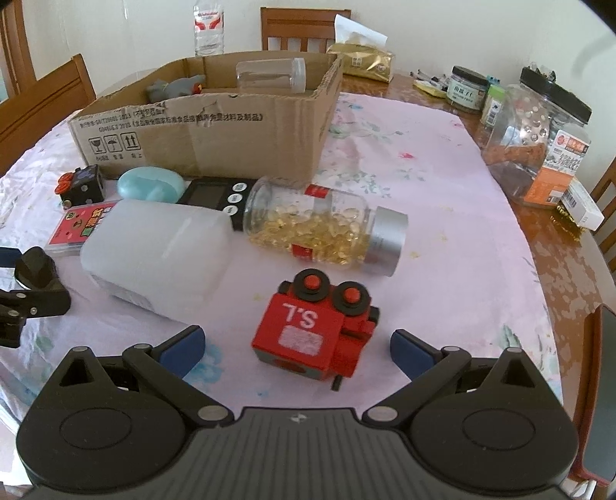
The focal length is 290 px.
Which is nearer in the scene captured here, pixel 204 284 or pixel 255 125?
pixel 204 284

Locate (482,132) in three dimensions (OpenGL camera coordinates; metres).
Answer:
(0.291, 0.210, -0.353)

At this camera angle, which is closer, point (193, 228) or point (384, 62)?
point (193, 228)

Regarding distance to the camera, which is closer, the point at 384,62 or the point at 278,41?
the point at 384,62

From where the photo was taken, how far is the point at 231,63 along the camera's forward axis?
34.5 centimetres

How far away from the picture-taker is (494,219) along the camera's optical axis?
21.9 cm

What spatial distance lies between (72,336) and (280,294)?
0.14m

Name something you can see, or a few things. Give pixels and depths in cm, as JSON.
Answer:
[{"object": "red toy block", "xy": [312, 331], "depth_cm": 12.5}, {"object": "capsule bottle", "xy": [327, 227], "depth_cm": 15.5}, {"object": "black timer", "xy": [220, 196], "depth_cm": 21.2}, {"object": "white jug", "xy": [154, 254], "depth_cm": 13.0}]

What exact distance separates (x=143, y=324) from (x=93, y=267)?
4.6 centimetres

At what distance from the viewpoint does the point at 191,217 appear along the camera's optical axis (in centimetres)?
14.6

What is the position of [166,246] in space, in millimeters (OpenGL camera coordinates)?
(-67, 9, -133)

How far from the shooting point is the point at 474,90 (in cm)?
36.9

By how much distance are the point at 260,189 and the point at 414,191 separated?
145 mm

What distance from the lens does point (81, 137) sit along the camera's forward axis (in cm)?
20.3

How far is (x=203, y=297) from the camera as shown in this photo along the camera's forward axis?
15.6 cm

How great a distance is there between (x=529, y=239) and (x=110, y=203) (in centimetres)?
38.6

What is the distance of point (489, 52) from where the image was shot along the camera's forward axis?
851 millimetres

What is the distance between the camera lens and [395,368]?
14.1 cm
